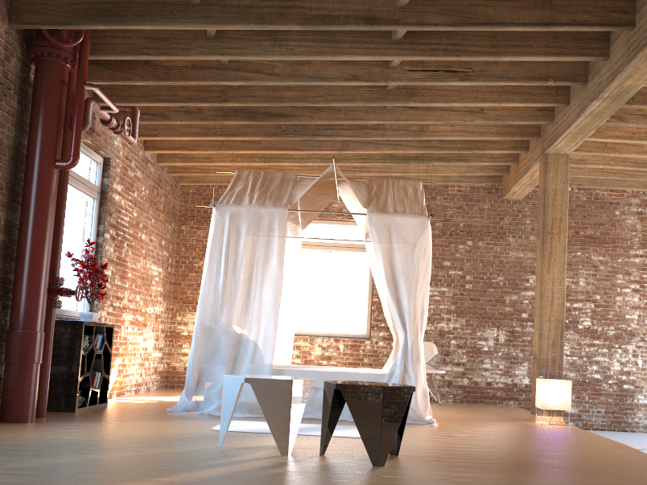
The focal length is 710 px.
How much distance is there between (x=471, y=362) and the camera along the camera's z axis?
10471 millimetres

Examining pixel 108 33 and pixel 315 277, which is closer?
pixel 108 33

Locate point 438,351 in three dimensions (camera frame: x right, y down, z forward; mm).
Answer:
(1746, 1646, 10519)

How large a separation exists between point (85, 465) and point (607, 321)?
8641 millimetres

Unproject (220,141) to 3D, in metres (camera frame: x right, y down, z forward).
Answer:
(-1.30, -1.29, 9.28)

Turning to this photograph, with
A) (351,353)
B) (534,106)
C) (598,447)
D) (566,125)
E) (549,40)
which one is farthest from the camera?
(351,353)

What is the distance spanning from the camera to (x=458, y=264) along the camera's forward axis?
35.1 feet

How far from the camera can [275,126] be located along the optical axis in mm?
8669

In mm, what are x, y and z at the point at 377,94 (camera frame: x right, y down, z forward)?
(562, -1529, 7449)

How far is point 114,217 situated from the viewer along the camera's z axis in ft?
27.3

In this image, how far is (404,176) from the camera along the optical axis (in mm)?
10900

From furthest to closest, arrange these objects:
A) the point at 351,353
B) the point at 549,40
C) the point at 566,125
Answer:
the point at 351,353 > the point at 566,125 > the point at 549,40

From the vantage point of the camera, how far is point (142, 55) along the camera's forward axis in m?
6.38

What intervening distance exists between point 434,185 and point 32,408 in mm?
6916

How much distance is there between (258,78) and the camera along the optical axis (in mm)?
6915

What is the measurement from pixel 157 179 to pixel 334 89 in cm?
348

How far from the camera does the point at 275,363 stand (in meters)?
8.97

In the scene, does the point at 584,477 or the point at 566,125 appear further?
the point at 566,125

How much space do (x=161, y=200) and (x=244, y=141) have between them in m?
1.68

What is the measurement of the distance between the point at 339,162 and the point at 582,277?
163 inches

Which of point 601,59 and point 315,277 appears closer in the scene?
point 601,59

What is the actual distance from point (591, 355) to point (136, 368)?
6568 millimetres

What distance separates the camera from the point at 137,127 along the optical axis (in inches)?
306
